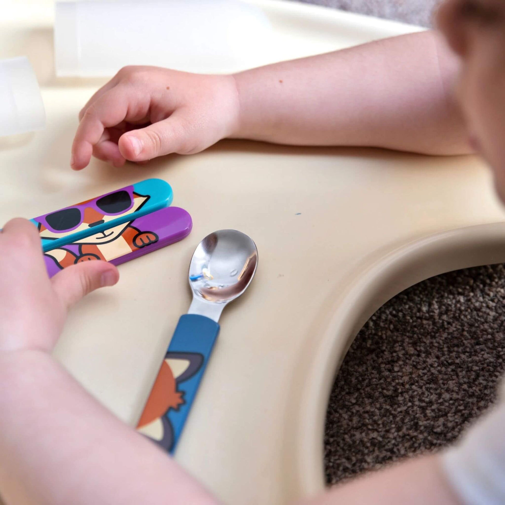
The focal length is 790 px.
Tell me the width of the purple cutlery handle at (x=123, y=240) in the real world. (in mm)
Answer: 20
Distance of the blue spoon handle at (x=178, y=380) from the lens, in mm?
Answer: 380
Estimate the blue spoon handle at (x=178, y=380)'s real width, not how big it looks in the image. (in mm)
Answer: 20
